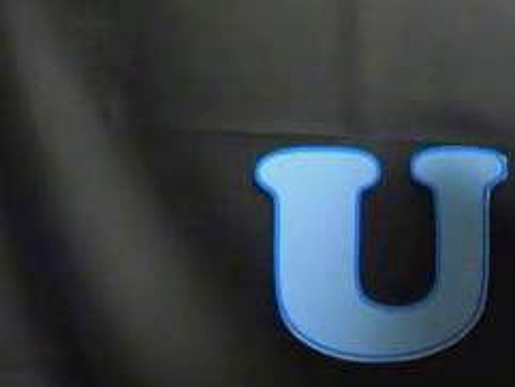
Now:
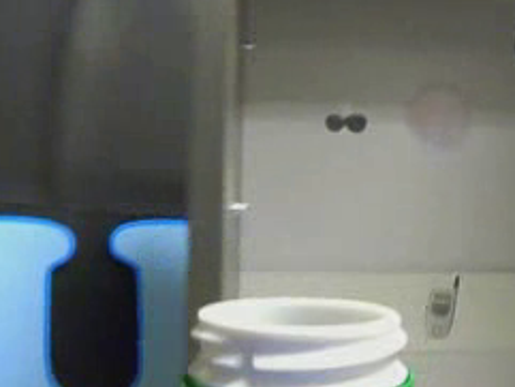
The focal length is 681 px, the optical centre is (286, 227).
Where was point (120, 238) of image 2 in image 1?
[420, 163]
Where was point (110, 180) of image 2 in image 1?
[408, 113]
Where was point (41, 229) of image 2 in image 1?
[350, 158]
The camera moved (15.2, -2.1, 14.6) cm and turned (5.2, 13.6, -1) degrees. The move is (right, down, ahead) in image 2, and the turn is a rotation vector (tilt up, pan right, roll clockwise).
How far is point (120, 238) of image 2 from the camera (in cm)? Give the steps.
In image 1: (420, 163)
Lens distortion: too large to triangulate
Estimated depth ≈ 75.0 cm
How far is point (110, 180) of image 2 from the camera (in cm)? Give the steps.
In image 1: (408, 113)
Lens distortion: too large to triangulate
Estimated depth ≈ 75.8 cm
